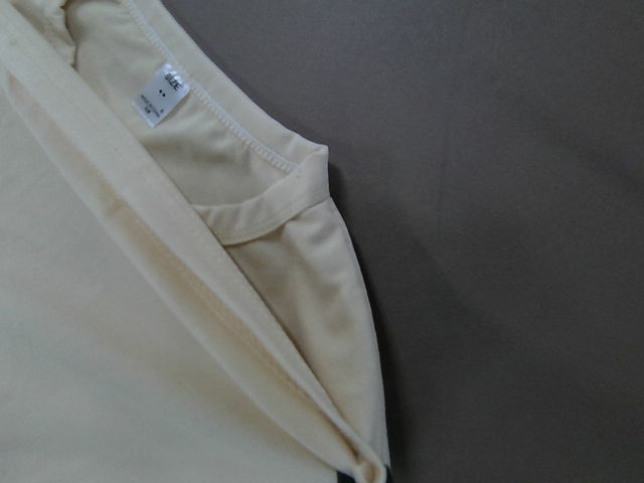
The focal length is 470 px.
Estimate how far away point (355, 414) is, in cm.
17.7
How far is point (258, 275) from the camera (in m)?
0.201
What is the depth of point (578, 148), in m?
0.167
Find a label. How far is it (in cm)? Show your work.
Pixel: (166, 90)
Endpoints: (141, 114), (179, 75)
Apparent size = sqrt((179 - 141)^2 + (114 - 75)^2) = 54 px
Physical size: about 2.6 cm
Distance = focal length * physical size / apparent size = 470 * 2.6 / 54 = 22.6 cm
